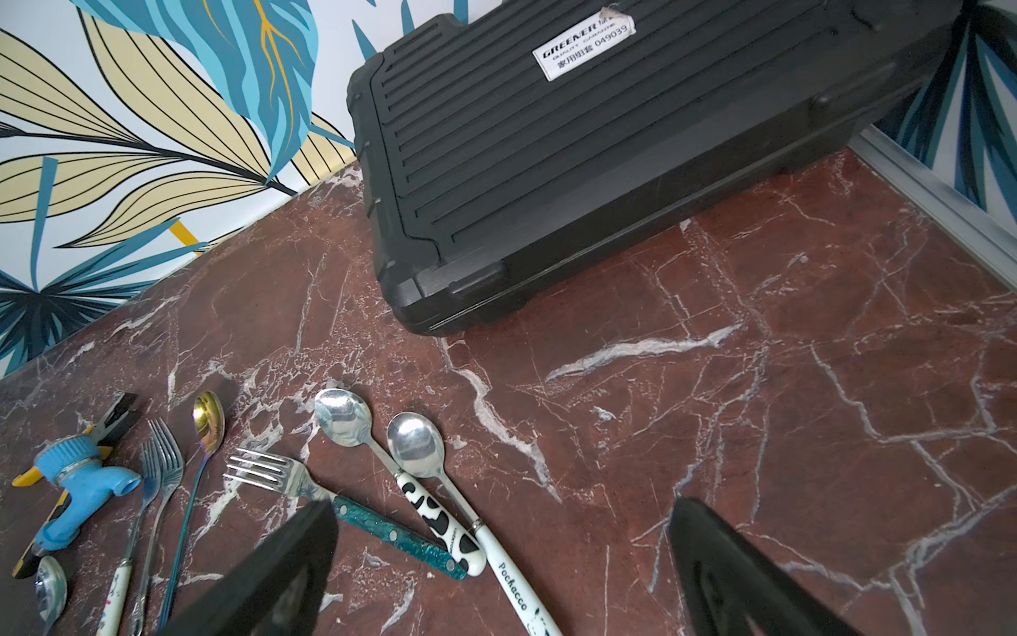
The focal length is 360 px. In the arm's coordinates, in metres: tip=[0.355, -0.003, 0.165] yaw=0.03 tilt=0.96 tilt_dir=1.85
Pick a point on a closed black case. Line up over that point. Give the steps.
Closed black case: pixel (606, 166)
Spot straight below the gripper: (581, 507)
Error right in the image ≈ 0.041 m
Error up in the image ≈ 0.174 m
Image right, in the arm's axes = (cos(yaw), sin(yaw)) = (cos(0.03), sin(0.03)) = (1.000, 0.030)
Image up, in the arm's axes = (-sin(yaw), cos(yaw)) = (-0.030, 1.000)
Move = error right * image right + error up * image up = 0.041 * (1.000, 0.030) + 0.174 * (-0.030, 1.000) = (0.036, 0.175) m
New position = tip + move = (0.355, -0.003) + (0.036, 0.175) = (0.391, 0.172) m
Length of the move = sqrt(0.036^2 + 0.175^2) = 0.179 m
Lined up to begin with (within 0.02 m)? 0.179 >= 0.02, so no
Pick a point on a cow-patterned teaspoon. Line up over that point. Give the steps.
Cow-patterned teaspoon: pixel (344, 415)
Spot straight below the gripper: (581, 507)
Error right in the image ≈ -0.175 m
Error up in the image ≈ 0.057 m
Image right, in the arm's axes = (cos(yaw), sin(yaw)) = (cos(0.03), sin(0.03)) = (1.000, 0.030)
Image up, in the arm's axes = (-sin(yaw), cos(yaw)) = (-0.030, 1.000)
Move = error right * image right + error up * image up = -0.175 * (1.000, 0.030) + 0.057 * (-0.030, 1.000) = (-0.177, 0.052) m
New position = tip + move = (0.355, -0.003) + (-0.177, 0.052) = (0.178, 0.049) m
Length of the move = sqrt((-0.177)^2 + 0.052^2) = 0.184 m
Lined up to begin with (within 0.02 m)? 0.184 >= 0.02, so no
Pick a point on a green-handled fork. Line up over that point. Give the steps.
Green-handled fork: pixel (265, 473)
Spot straight below the gripper: (581, 507)
Error right in the image ≈ -0.269 m
Error up in the image ≈ 0.020 m
Image right, in the arm's axes = (cos(yaw), sin(yaw)) = (cos(0.03), sin(0.03)) = (1.000, 0.030)
Image up, in the arm's axes = (-sin(yaw), cos(yaw)) = (-0.030, 1.000)
Move = error right * image right + error up * image up = -0.269 * (1.000, 0.030) + 0.020 * (-0.030, 1.000) = (-0.270, 0.012) m
New position = tip + move = (0.355, -0.003) + (-0.270, 0.012) = (0.085, 0.009) m
Length of the move = sqrt((-0.270)^2 + 0.012^2) = 0.270 m
Lined up to begin with (within 0.02 m)? 0.270 >= 0.02, so no
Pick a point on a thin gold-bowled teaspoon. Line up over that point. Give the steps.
Thin gold-bowled teaspoon: pixel (208, 424)
Spot straight below the gripper: (581, 507)
Error right in the image ≈ -0.334 m
Error up in the image ≈ 0.059 m
Image right, in the arm's axes = (cos(yaw), sin(yaw)) = (cos(0.03), sin(0.03)) = (1.000, 0.030)
Image up, in the arm's axes = (-sin(yaw), cos(yaw)) = (-0.030, 1.000)
Move = error right * image right + error up * image up = -0.334 * (1.000, 0.030) + 0.059 * (-0.030, 1.000) = (-0.336, 0.049) m
New position = tip + move = (0.355, -0.003) + (-0.336, 0.049) = (0.019, 0.046) m
Length of the move = sqrt((-0.336)^2 + 0.049^2) = 0.340 m
Lined up to begin with (within 0.02 m)? 0.340 >= 0.02, so no
